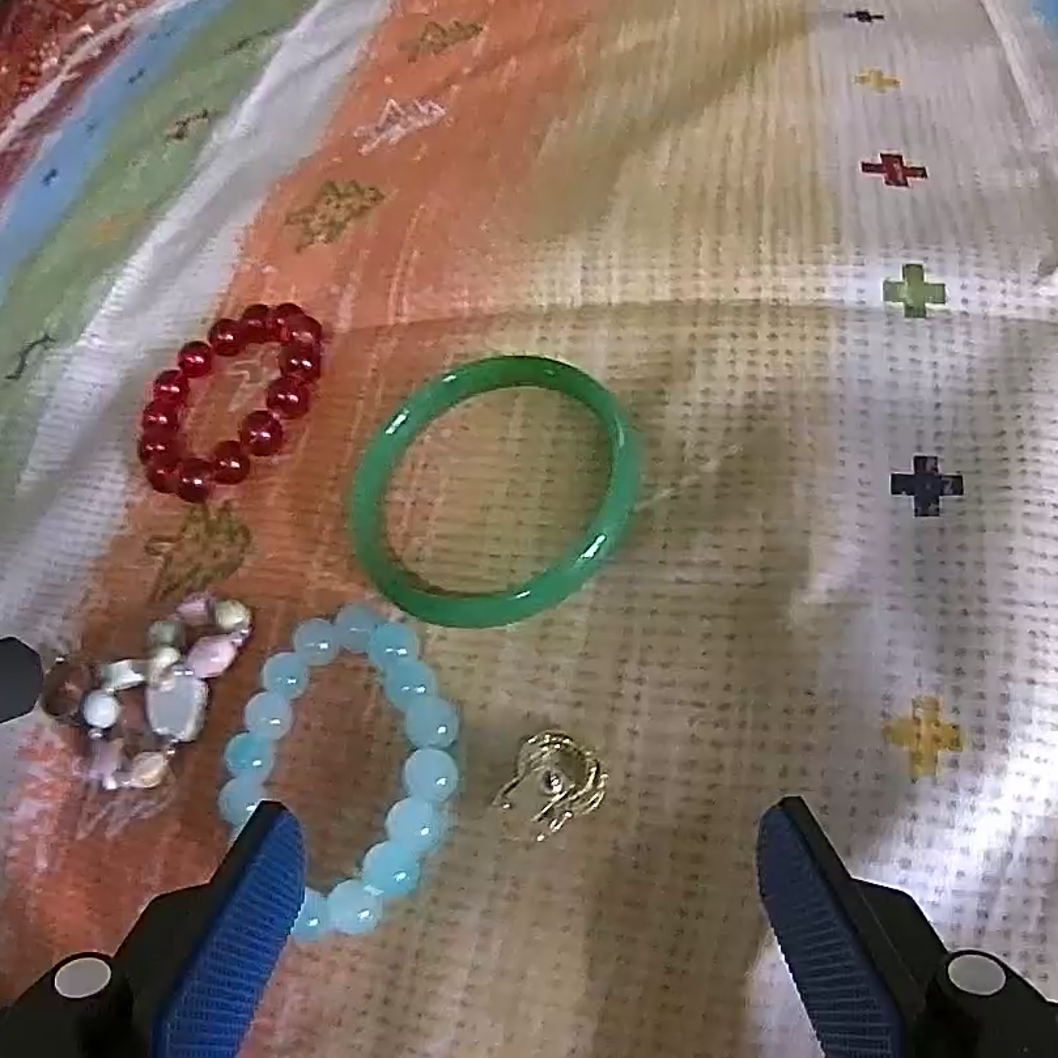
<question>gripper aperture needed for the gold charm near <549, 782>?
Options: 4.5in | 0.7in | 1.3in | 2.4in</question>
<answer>0.7in</answer>
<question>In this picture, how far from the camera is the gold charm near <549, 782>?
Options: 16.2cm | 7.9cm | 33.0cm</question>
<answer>16.2cm</answer>
